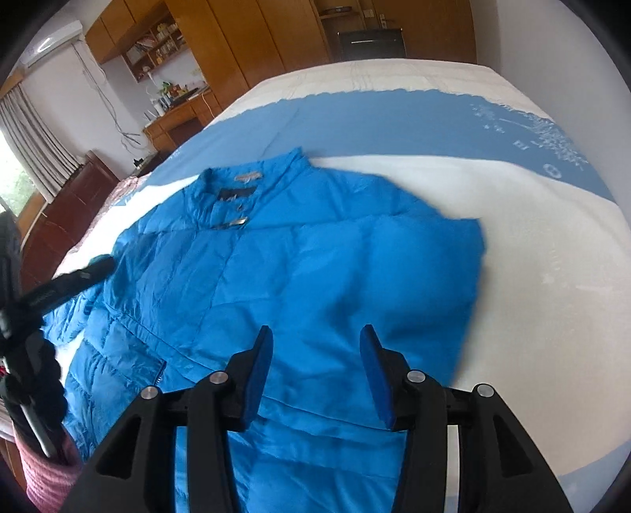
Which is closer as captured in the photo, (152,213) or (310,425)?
(310,425)

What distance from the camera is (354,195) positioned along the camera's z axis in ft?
0.678

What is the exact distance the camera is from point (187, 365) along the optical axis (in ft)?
0.507

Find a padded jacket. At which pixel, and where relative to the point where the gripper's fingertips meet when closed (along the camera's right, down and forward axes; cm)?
(276, 284), offset (-3.0, -2.6, 4.5)

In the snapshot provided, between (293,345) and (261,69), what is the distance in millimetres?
2044

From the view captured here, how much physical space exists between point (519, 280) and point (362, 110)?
358mm

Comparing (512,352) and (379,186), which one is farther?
(379,186)

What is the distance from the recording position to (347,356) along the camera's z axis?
13.1cm

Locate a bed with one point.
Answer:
(532, 253)

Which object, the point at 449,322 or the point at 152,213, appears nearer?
the point at 449,322

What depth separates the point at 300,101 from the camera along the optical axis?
45.3 cm

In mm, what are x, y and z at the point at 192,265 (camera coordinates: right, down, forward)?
(-120, -5, 214)

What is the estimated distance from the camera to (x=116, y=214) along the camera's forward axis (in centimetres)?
45.2

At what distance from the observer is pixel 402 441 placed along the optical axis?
10.3 cm

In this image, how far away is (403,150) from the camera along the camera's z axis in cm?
25.4

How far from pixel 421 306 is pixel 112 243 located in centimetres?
56.3

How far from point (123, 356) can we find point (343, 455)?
0.752 ft

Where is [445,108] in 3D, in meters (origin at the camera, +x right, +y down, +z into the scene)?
(0.220, -0.276, 0.300)

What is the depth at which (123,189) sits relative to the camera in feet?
4.690
